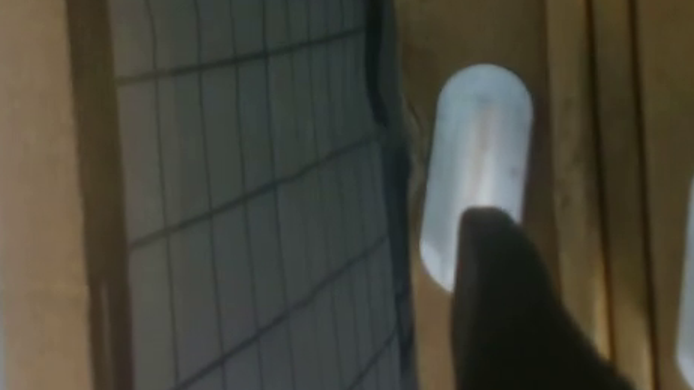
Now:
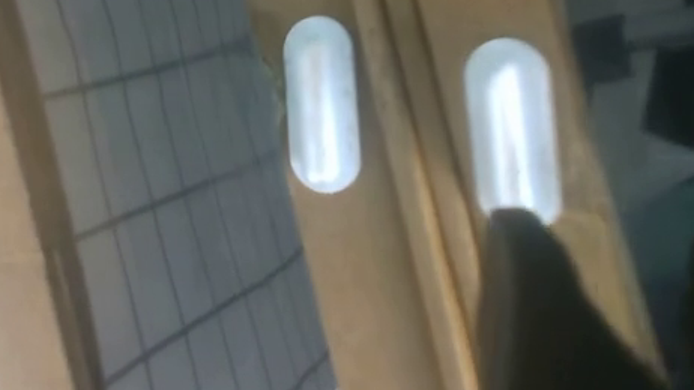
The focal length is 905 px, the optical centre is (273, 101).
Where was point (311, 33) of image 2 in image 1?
[481, 90]
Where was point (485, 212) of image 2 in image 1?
[686, 380]
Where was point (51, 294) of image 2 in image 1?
[88, 339]
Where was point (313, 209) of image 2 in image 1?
[440, 313]
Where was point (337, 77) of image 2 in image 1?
[507, 153]
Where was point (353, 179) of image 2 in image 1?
hidden
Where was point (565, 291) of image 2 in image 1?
on the gripper
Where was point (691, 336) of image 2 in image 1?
on the gripper
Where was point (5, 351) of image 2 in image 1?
out of view
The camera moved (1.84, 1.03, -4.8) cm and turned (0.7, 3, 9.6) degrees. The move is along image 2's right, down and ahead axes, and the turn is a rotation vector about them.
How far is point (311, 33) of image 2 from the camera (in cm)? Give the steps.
Match in image 1: (481, 90)
Lens distortion: small
Without the rotation = (481, 90) rotated by (-0.7, -3, -9.6) degrees = (428, 71)
Parallax in x = 428 - 311 = 117 px
Pixels from centre = 428 - 273 = 155 px
Depth = (focal length * move right - pixels from centre * move ahead) / parallax = (905 * 1.84 - 155 * (-4.8)) / 117 = (1665.2 - (-744)) / 117 = 2409.2 / 117 = 20.6 cm
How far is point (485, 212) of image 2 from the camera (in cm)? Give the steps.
Match in image 1: (686, 380)
Lens distortion: small
Without the rotation = (686, 380) rotated by (-0.7, -3, -9.6) degrees = (672, 318)
Parallax in x = 672 - 485 = 187 px
Pixels from centre = 672 - 273 = 399 px
Depth = (focal length * move right - pixels from centre * move ahead) / parallax = (905 * 1.84 - 399 * (-4.8)) / 187 = (1665.2 - (-1915.2)) / 187 = 3580.4 / 187 = 19.1 cm
